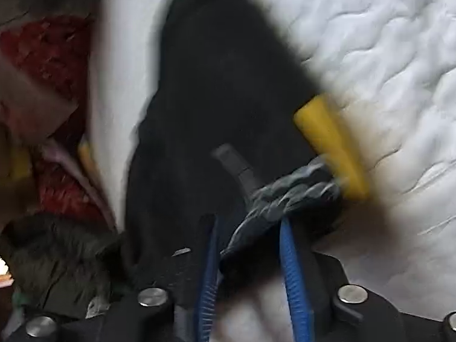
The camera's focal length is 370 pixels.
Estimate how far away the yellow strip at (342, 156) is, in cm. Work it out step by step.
Physical size ~ 3.8 cm
Edges: (306, 103), (369, 196)
Size in the image = sqrt((369 - 306)**2 + (196 - 103)**2) = 112 px
Depth = focal length * physical size / size in the image = 370 * 3.8 / 112 = 12.6 cm
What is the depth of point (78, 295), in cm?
71.0
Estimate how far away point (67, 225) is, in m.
0.819
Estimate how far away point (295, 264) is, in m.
0.096
